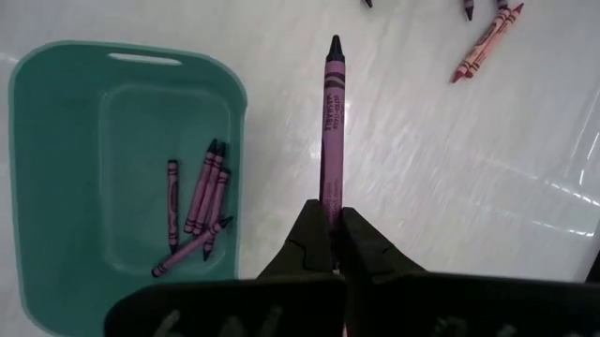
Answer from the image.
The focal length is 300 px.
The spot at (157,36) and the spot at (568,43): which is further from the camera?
The spot at (568,43).
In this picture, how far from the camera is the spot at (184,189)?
28.7 centimetres.
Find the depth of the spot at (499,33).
31.0 centimetres.
